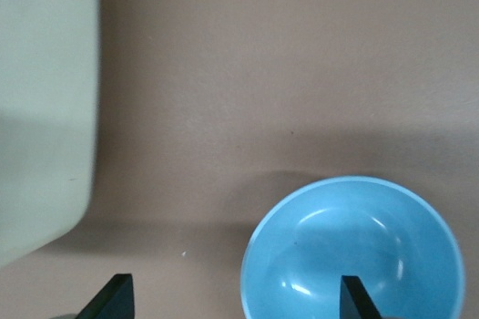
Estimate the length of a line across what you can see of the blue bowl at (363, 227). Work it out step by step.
True span ~ 13.9 cm
Edges: (243, 299), (457, 243)
Span in the image = sqrt((457 - 243)**2 + (299 - 243)**2) = 221 px
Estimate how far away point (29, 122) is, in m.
0.17
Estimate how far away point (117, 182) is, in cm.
27.3
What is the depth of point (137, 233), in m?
0.28
